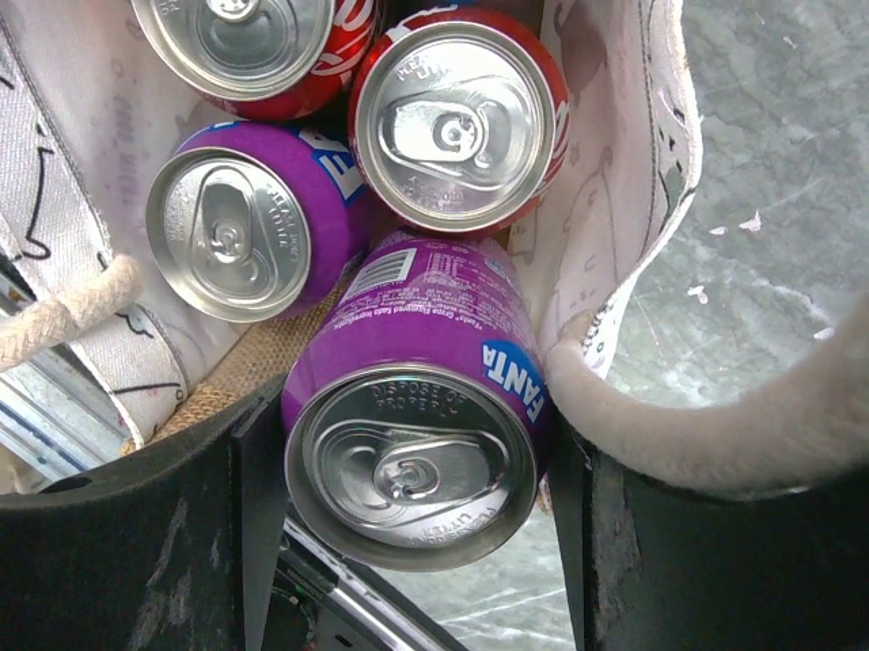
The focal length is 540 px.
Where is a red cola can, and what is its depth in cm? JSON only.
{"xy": [459, 114], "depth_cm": 14.1}
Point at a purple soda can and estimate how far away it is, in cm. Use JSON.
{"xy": [417, 406], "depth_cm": 10.5}
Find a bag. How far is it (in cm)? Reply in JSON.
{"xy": [95, 111], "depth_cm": 16.9}
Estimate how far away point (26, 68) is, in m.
0.151
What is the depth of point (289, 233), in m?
0.158
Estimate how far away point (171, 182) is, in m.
0.155
